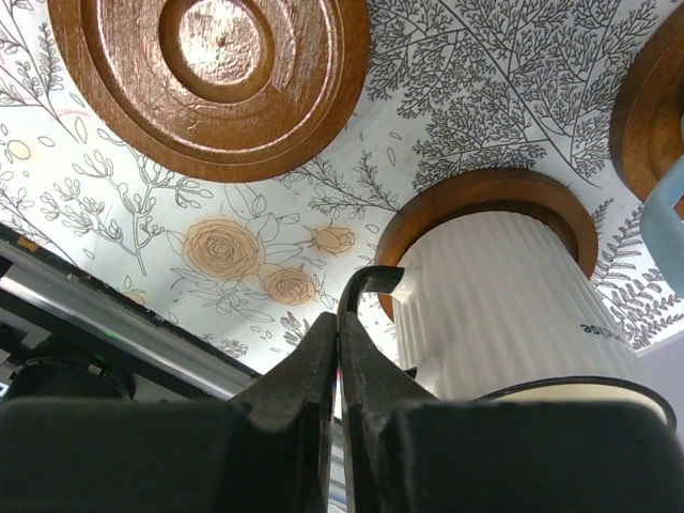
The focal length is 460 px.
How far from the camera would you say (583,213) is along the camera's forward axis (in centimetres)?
21.2

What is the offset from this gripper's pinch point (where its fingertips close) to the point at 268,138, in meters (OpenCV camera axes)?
(-0.028, -0.067, 0.037)

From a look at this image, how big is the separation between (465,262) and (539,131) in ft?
0.218

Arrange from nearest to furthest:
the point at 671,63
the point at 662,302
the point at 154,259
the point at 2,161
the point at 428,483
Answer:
the point at 428,483 → the point at 671,63 → the point at 2,161 → the point at 154,259 → the point at 662,302

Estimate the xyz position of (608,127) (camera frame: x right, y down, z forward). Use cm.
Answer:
(11.3, -5.5, 19.5)

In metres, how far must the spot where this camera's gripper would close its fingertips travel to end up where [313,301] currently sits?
0.111

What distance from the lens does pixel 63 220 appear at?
0.221m

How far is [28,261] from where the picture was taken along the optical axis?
0.835ft

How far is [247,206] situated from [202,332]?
0.316 feet

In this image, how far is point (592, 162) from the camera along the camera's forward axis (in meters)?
0.206

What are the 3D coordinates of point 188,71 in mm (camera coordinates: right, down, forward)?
(-57, -69, 171)

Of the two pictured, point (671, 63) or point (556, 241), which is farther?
point (556, 241)

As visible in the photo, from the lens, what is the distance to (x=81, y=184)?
209 mm

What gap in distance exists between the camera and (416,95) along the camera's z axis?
0.186m

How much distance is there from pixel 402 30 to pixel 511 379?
0.418ft

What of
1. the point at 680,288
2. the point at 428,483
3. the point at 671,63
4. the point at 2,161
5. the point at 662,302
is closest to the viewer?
the point at 428,483

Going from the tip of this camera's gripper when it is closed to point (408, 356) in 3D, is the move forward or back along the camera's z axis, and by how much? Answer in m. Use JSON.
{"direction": "forward", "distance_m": 0.030}

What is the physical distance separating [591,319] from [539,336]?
2.5 cm

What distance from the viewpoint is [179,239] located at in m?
0.230

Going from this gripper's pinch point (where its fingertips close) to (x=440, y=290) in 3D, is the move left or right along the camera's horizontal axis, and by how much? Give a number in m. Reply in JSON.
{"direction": "right", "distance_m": 0.040}

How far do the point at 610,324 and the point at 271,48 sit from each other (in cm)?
15.3

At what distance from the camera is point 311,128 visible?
183mm

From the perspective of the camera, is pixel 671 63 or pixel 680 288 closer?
pixel 680 288

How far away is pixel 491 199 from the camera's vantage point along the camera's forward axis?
205 millimetres

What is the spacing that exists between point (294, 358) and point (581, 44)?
16.2cm

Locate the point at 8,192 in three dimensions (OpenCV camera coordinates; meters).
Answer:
(-0.154, -0.029, 0.211)

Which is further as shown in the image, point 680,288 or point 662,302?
point 662,302
